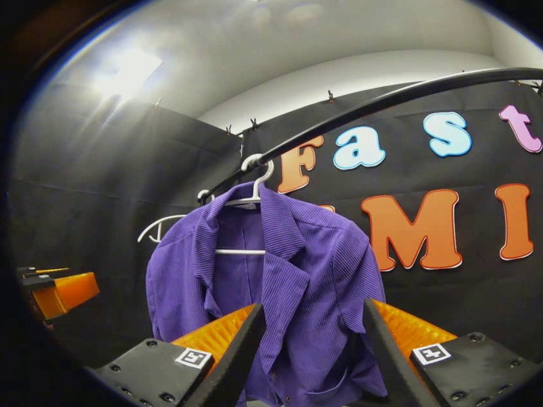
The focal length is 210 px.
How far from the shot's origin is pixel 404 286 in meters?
0.593

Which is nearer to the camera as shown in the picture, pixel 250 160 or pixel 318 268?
pixel 318 268

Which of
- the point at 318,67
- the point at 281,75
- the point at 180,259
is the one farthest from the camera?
the point at 281,75

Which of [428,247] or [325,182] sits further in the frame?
[325,182]

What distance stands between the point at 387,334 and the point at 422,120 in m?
0.974

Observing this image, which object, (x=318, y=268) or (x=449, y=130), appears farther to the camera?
(x=449, y=130)

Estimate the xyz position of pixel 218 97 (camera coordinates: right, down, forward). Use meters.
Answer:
(-0.778, -1.599, 2.397)

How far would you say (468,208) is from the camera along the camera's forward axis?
48.5 cm

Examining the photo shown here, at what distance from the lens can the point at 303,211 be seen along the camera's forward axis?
0.348 metres

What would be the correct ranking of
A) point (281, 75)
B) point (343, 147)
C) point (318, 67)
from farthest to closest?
1. point (281, 75)
2. point (318, 67)
3. point (343, 147)

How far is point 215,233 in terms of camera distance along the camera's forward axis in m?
0.351

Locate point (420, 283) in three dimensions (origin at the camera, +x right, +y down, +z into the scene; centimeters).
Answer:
(52.7, 33.1, 55.5)

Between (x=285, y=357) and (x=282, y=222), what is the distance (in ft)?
0.869

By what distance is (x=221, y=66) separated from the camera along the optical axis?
1.849m

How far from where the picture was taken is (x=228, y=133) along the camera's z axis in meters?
1.380

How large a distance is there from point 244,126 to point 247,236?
130.1 centimetres

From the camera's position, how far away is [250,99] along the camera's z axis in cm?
224.4

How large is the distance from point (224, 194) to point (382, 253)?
0.629 metres

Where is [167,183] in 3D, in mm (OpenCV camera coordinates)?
(-571, -127, 1025)

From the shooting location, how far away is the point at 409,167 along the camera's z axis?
674 mm

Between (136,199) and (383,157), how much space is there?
1.175 meters

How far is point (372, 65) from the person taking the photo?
4.480ft

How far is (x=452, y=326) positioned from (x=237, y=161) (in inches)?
60.87
